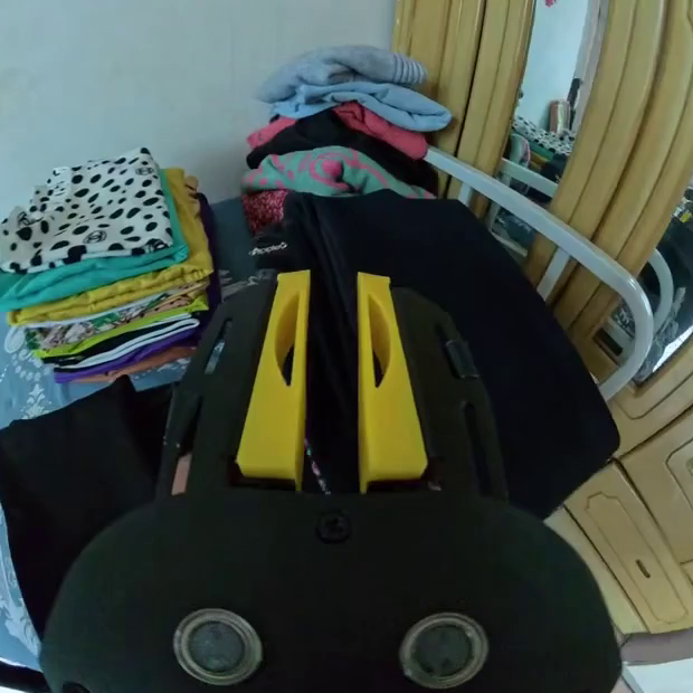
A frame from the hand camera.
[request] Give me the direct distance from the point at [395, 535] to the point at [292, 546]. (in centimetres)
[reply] 1.8 cm
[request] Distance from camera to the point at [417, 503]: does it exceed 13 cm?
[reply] no
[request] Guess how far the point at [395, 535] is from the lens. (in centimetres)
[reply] 5.1 cm
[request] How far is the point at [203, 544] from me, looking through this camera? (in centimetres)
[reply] 4.7 cm
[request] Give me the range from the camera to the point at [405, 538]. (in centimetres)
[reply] 5.1 cm
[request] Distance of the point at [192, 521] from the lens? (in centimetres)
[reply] 5.0 cm
